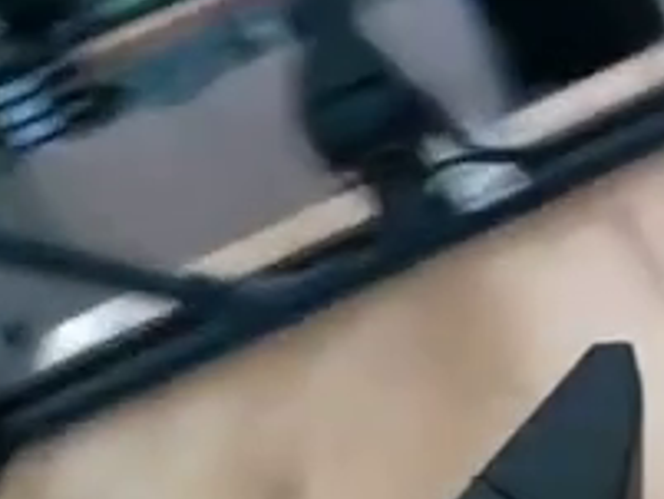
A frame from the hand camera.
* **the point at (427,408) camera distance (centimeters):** 64.0
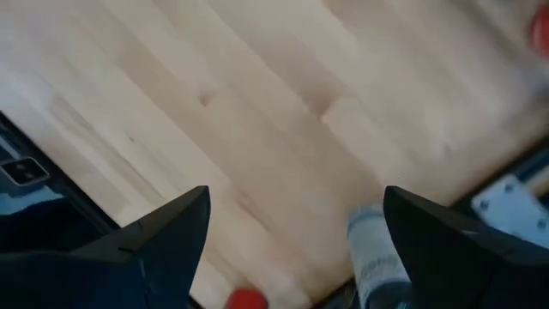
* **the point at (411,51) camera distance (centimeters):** 30.9
